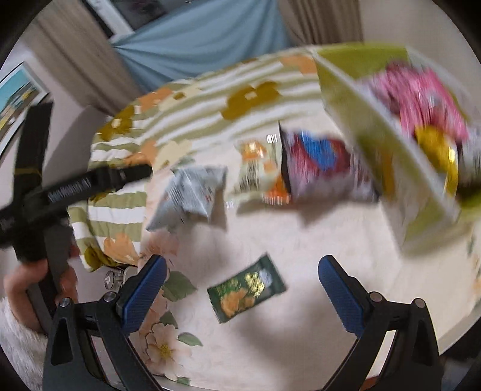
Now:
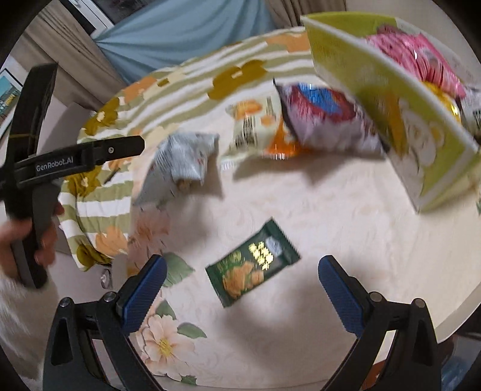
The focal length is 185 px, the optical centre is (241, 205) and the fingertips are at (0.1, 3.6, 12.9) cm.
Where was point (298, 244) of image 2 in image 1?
[287, 277]
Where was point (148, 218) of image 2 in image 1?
[159, 239]
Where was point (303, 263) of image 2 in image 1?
[289, 292]
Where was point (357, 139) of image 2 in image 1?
[350, 188]
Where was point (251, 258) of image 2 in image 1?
[246, 285]
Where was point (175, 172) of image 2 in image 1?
[185, 205]
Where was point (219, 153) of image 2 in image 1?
[226, 189]
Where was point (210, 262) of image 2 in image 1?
[211, 284]
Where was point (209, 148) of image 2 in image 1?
[217, 183]
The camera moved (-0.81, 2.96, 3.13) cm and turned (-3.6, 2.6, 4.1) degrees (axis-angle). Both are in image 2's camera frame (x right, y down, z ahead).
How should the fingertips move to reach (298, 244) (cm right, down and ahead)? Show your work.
Same point in image 1: (287, 277)
Lens distortion: small
Corrected for the turn = (287, 277) rotated by (3.6, -2.6, -4.1) degrees = (282, 260)
Disparity in x = 282 - 298 = -16 px
Pixels from centre = 282 - 241 = 41 px
Depth = (focal length × move right - pixels from centre × move ahead) / disparity = (185 × (-0.81) - 41 × 3.13) / (-16) = (-149.85 - 128.33) / (-16) = -278.18 / (-16) = 17.4 cm
Right of the camera ≈ 5.7 cm
Down from the camera ≈ 3.9 cm
Offset = (right, down, depth) - fingertips = (5.7, 3.9, 17.4) - (0.1, 3.6, 12.9) = (5.6, 0.3, 4.5) cm
Is that point where the fingertips would close? no
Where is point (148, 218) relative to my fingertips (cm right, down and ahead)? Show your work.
Same point in image 1: (159, 239)
Lens distortion: too large to triangulate
Depth by eye ≈ 27.1 cm
Right of the camera ≈ -14.9 cm
Down from the camera ≈ 2.1 cm
Offset = (right, down, depth) - fingertips = (-14.9, 2.1, 27.1) - (0.1, 3.6, 12.9) = (-15.0, -1.5, 14.2) cm
Is that point where the fingertips would close? no
